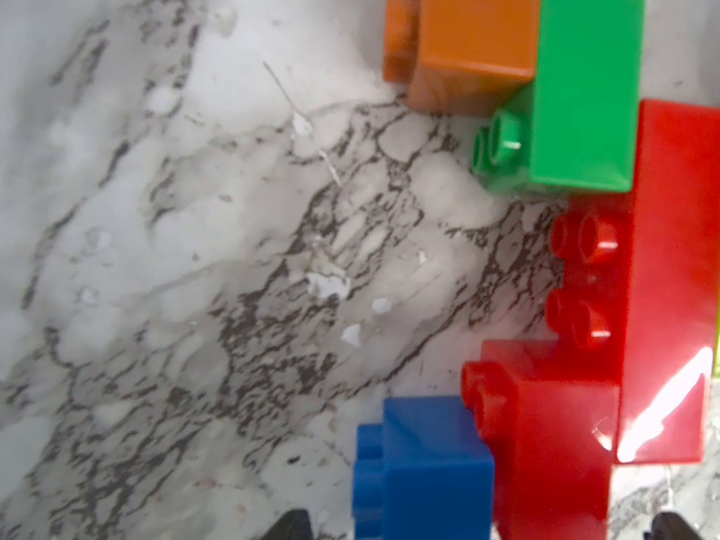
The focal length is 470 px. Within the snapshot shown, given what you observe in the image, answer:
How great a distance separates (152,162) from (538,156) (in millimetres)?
77

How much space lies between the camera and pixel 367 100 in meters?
0.104

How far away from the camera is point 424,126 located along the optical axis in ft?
0.340

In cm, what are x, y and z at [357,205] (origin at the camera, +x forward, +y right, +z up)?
(10.6, 0.1, 1.3)

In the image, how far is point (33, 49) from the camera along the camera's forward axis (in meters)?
0.106

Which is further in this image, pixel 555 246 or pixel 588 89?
pixel 555 246

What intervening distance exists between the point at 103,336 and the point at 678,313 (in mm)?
114

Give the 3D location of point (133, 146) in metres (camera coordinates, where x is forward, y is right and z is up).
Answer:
(0.107, -0.043, 0.023)

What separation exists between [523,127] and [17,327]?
0.341 feet

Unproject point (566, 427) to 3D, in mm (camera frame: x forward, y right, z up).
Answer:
(78, 37, -26)

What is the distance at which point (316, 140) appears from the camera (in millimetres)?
105

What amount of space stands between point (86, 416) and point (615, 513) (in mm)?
124

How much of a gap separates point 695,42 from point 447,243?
7.8 centimetres

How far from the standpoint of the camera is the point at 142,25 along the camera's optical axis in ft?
0.342

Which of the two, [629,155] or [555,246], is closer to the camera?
[629,155]

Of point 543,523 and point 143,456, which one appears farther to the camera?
point 143,456

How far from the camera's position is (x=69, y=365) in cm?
11.1

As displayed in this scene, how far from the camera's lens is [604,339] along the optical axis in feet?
0.265

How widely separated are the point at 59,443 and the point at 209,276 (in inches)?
1.68

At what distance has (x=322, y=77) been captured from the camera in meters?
0.104

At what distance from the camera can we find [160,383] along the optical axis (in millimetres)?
111
